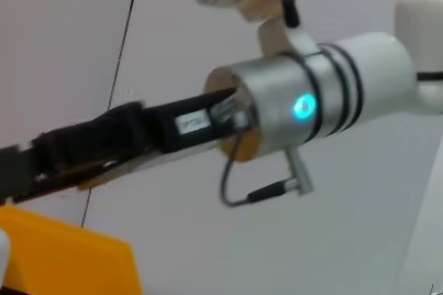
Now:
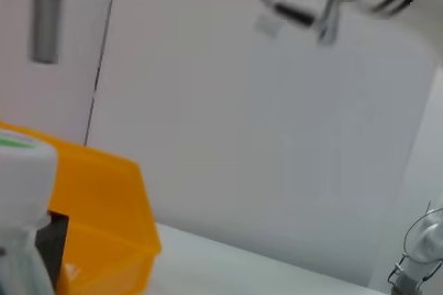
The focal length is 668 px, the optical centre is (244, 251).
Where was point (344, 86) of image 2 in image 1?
[342, 170]
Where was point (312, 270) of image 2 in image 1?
out of view
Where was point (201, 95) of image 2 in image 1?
[200, 177]
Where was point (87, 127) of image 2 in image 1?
[86, 207]
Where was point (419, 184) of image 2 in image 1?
[422, 267]
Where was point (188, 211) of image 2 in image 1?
[185, 293]
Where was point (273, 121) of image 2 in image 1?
[271, 204]
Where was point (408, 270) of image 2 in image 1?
out of view
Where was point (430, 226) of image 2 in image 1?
out of view
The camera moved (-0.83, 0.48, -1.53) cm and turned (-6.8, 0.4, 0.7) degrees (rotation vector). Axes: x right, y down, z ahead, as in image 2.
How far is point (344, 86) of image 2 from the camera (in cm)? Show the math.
Same point in image 1: (342, 170)
Lens distortion: small
With the camera's turn undone = (342, 170) rotated by (6.8, -0.4, -0.7) degrees = (338, 87)
Parallax in x = 338 - 344 = -6 px, too small to triangulate
Estimated depth: about 78.5 cm
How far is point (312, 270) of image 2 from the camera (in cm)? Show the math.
Same point in image 1: out of view, so can't triangulate
Estimated depth: about 83.9 cm
